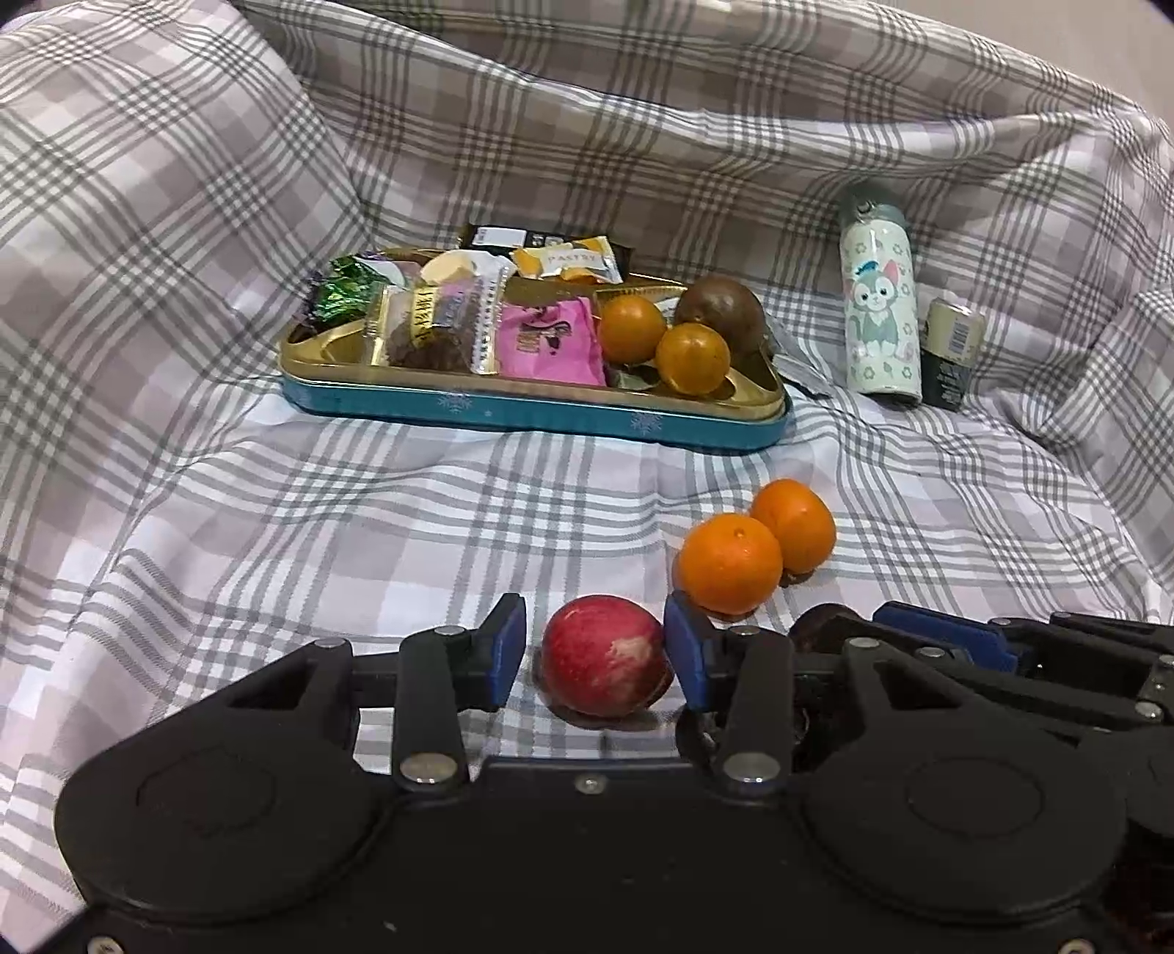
**Which direction should the red apple be pushed, away from the camera or toward the camera, so it ends up the same distance from the lens as the pink packet at (552, 343)? Answer in JSON.**
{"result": "away from the camera"}

**After exchanging the positions of the pink packet at (552, 343) and the red apple, would the camera see the red apple as the more distant of the two? Answer in JSON.**
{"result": "yes"}

